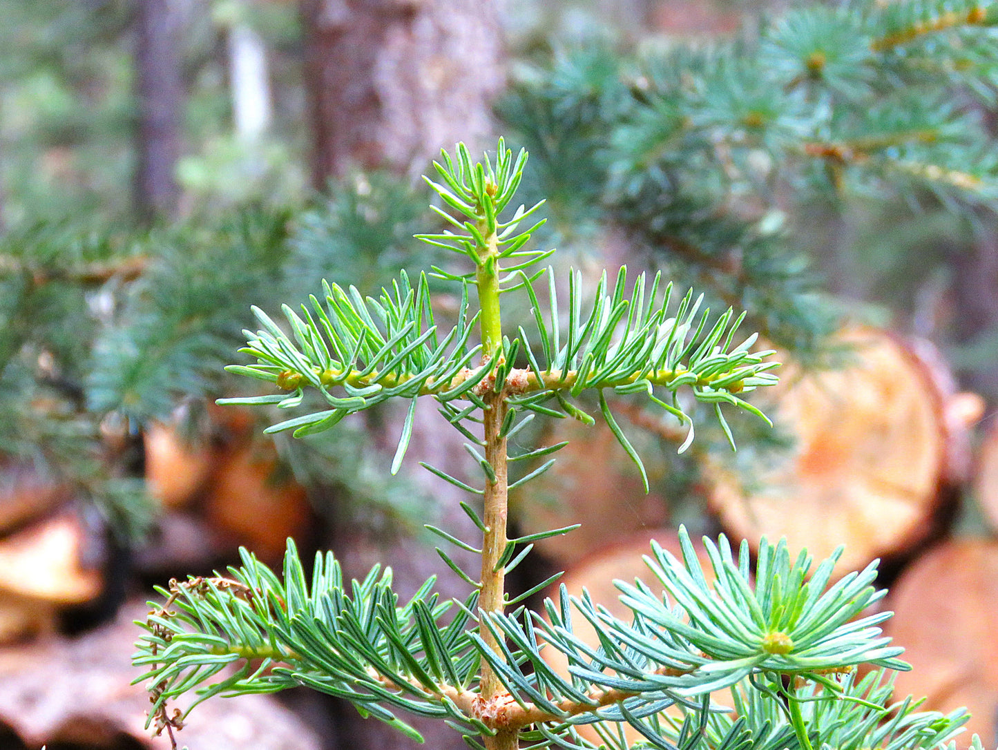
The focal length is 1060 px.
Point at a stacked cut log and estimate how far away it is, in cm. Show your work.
Position in the image: (856, 456)
Opposite edges: (749, 541), (947, 380)
Span in the image = sqrt((947 - 749)**2 + (541 - 380)**2) = 255 px
Physical span ~ 26.0 cm
Distance = focal length * physical span / span in the image = 1060 * 26.0 / 255 = 108.1 cm
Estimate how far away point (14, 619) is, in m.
1.10
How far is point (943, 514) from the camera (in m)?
1.07
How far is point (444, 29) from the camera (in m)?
1.02
